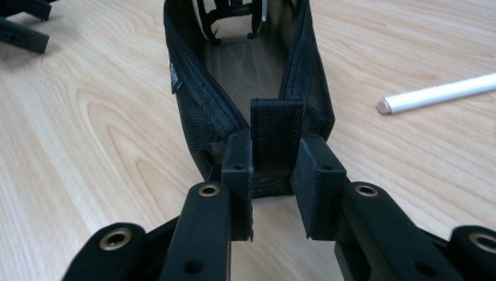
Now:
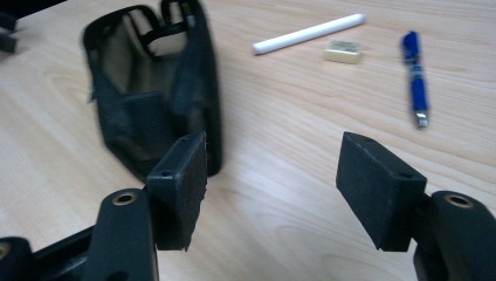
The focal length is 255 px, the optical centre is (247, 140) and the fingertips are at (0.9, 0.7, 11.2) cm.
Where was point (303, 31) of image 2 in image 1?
[457, 83]
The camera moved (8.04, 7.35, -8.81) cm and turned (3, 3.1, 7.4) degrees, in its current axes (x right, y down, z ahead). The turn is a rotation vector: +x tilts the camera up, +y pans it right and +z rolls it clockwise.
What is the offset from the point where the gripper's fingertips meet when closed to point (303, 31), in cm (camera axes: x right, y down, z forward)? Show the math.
Same point in image 1: (457, 83)
Lens distortion: small
With the camera's turn undone = (457, 83) rotated by (-3, -3.1, -7.4) degrees = (425, 75)
Disparity in x = 425 − 303 = 122 px
Pixels from centre = 425 − 247 = 178 px
Depth = (focal length × move right − pixels from centre × move ahead) / disparity = (255 × 8.04 − 178 × (-8.81)) / 122 = (2050.2 − (-1568.18)) / 122 = 3618.38 / 122 = 29.7 cm
Right of the camera = (x − centre x) × depth / focal length = (303 − 247) × 29.7 / 255 = 6.5 cm
Down from the camera = (y − centre y) × depth / focal length = (31 − 140) × 29.7 / 255 = -12.7 cm
From the fingertips = (right, down, depth) − fingertips = (6.5, -12.7, 29.7) − (0.9, 0.7, 11.2) = (5.6, -13.4, 18.5) cm
Between the fingers? no
